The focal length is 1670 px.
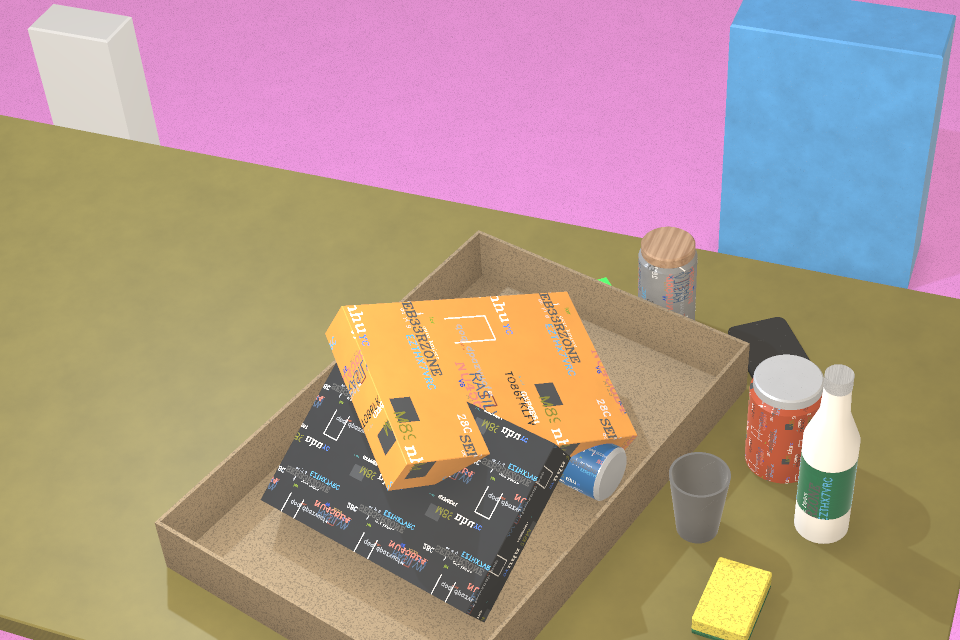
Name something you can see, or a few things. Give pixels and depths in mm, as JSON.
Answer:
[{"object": "box", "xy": [479, 365], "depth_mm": 1865}, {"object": "jar", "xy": [781, 415], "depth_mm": 1839}]

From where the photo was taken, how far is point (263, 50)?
420.6 centimetres

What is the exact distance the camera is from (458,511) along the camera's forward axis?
70.20 inches

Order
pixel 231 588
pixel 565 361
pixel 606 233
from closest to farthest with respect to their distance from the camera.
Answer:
pixel 231 588, pixel 565 361, pixel 606 233

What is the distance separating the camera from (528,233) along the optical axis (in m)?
2.281

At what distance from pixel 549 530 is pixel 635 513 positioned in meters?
0.099

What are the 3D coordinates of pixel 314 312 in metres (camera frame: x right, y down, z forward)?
(-0.216, -0.010, 2.184)

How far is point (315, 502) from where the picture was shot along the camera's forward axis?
184.9cm

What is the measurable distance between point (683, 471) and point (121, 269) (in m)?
0.861

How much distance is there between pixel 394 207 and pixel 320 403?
0.520m

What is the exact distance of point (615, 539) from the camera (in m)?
1.861

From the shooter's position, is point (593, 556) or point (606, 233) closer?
point (593, 556)

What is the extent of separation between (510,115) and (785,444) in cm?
217.7

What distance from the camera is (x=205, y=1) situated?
4.398 metres

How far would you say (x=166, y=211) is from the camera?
2.362m

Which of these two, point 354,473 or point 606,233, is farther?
point 606,233

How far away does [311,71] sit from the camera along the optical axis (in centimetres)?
412.3

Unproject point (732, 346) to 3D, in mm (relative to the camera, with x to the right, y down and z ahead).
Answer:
(302, 32, 2000)
